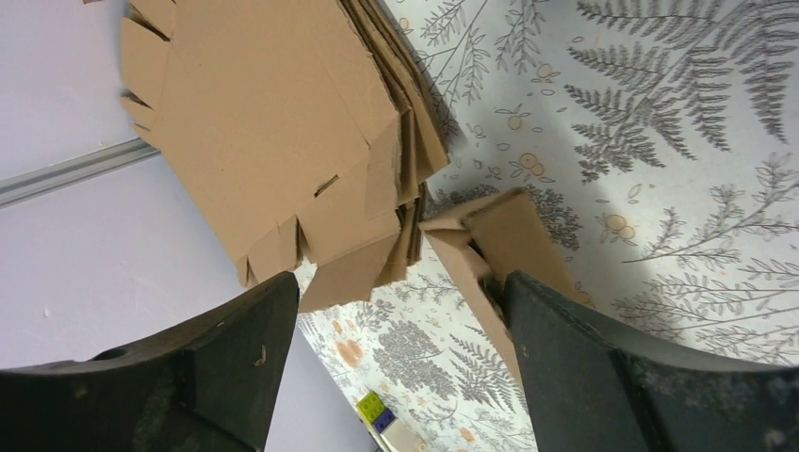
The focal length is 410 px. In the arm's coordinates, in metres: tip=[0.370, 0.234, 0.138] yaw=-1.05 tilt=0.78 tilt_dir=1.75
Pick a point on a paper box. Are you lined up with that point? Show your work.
Paper box: pixel (486, 235)
Spot straight below the gripper: (564, 160)
Gap right in the picture ≈ 0.002 m
Gap up in the picture ≈ -0.009 m
Picture right, in the arm's axes = (cos(yaw), sin(yaw)) = (cos(-1.05), sin(-1.05)) = (0.498, -0.867)
Picture up, in the arm's axes = (-sin(yaw), cos(yaw)) = (0.867, 0.498)
Move = gap right × picture right + gap up × picture up = 0.002 × (0.498, -0.867) + (-0.009) × (0.867, 0.498) = (-0.007, -0.006) m
New position = tip + move = (0.370, 0.234) + (-0.007, -0.006) = (0.363, 0.228) m
Distance to move = √((-0.007)² + (-0.006)²) = 0.009 m
Lined up (within 0.02 m)? 0.009 < 0.02, so yes
